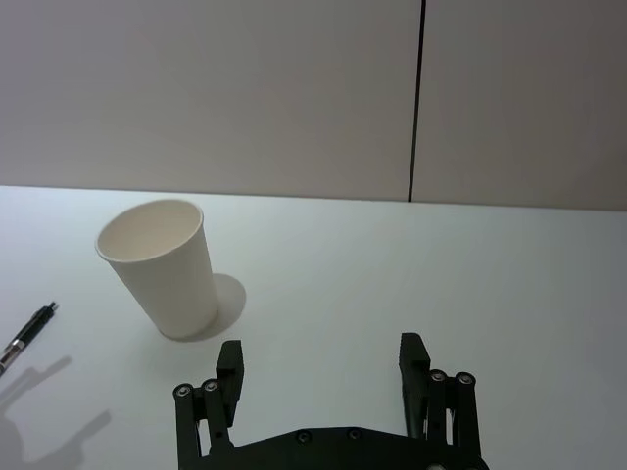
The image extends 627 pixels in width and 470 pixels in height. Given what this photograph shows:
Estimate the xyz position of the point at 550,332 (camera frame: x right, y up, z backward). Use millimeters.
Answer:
(215, -88, -345)

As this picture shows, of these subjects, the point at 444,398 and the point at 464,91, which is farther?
the point at 464,91

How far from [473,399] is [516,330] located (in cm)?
24.7

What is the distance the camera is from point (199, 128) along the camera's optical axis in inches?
20.05

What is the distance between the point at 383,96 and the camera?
0.434m

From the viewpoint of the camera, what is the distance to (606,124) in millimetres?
397

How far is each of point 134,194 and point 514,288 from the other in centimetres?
53.7

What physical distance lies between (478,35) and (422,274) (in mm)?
245

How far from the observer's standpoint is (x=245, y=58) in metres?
0.439

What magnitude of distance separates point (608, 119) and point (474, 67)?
0.489 feet

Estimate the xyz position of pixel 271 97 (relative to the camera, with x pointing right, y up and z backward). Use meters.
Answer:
(-0.047, 0.166, -0.462)

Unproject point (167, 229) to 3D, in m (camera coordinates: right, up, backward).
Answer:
(-0.136, 0.005, -0.363)

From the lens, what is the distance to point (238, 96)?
47.0 centimetres

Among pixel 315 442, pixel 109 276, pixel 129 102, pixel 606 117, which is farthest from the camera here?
pixel 129 102

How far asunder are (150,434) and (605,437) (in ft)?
1.120

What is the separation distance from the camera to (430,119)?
438 mm

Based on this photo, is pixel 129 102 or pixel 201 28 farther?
pixel 129 102

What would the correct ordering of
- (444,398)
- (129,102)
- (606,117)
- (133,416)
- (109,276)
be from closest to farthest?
(444,398) < (133,416) < (606,117) < (109,276) < (129,102)

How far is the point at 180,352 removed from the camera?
36.2 centimetres

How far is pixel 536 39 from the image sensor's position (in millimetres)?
364

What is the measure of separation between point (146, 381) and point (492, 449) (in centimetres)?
28.6

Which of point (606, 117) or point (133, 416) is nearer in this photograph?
point (133, 416)

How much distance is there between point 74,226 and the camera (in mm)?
534
